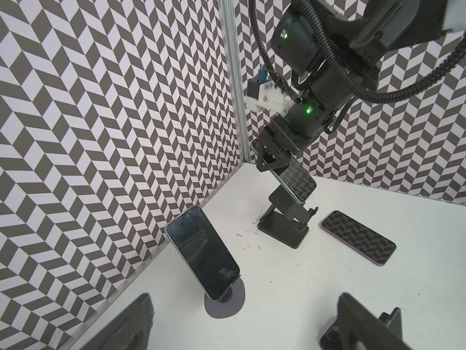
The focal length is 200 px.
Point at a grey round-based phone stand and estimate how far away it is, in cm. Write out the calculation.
Location: (222, 308)
Opposite edges: (206, 310), (244, 292)
Apparent span = √((244 - 206)² + (310 - 292)²) = 42 px
True span ≈ 8.0 cm
Distance = focal length × true span / apparent span = 200 × 8.0 / 42 = 38.1 cm
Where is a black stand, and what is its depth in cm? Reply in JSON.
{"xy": [279, 225], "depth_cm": 50.9}
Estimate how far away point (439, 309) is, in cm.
33.4
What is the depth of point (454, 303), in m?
0.337
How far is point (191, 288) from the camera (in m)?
0.421
